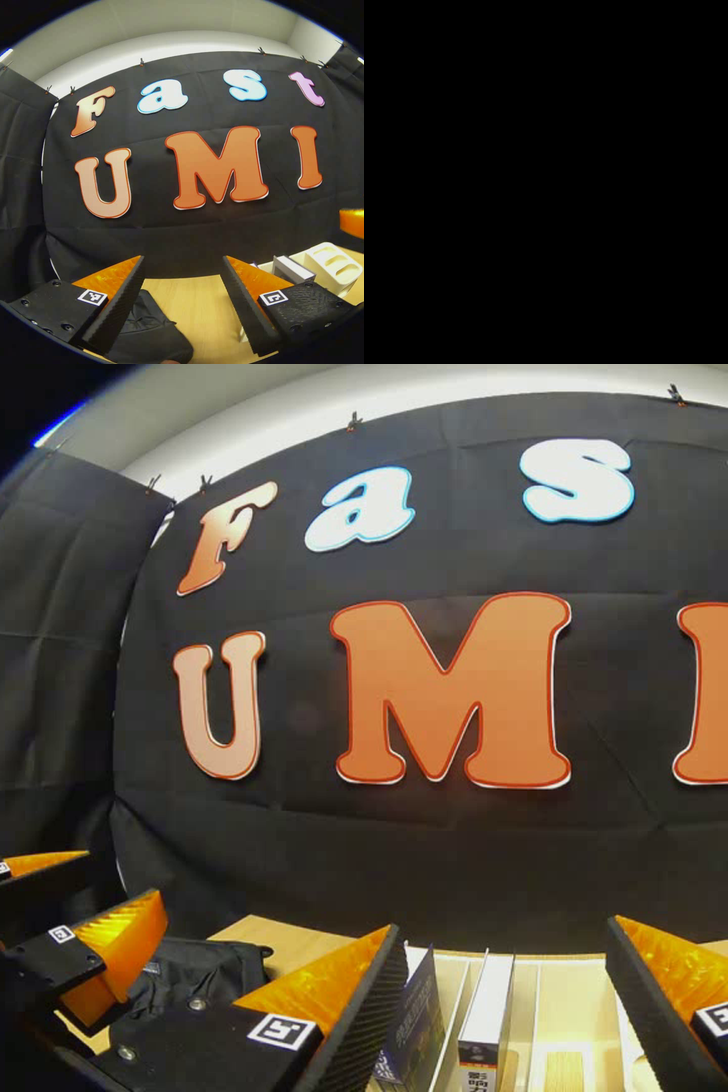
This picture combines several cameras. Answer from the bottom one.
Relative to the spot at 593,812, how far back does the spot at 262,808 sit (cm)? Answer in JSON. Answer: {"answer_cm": 24.4}
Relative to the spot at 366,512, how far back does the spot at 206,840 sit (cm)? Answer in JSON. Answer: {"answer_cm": 20.9}
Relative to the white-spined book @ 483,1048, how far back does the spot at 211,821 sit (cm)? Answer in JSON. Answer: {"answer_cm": 61.8}
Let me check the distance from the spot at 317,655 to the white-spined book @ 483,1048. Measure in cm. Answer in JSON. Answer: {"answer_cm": 60.9}
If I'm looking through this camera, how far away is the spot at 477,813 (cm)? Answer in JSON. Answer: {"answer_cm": 56.0}
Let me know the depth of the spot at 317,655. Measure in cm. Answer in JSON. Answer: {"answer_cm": 64.2}
